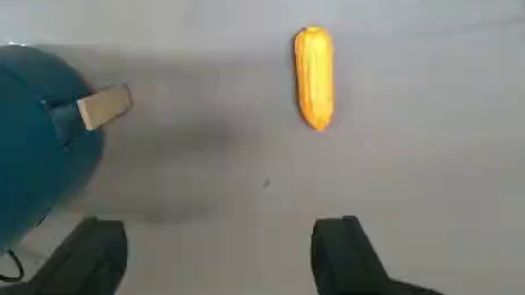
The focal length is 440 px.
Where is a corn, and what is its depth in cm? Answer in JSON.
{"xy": [314, 44], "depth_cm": 54.3}
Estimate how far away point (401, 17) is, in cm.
57.3
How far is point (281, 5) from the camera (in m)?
0.574
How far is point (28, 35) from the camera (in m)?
0.587
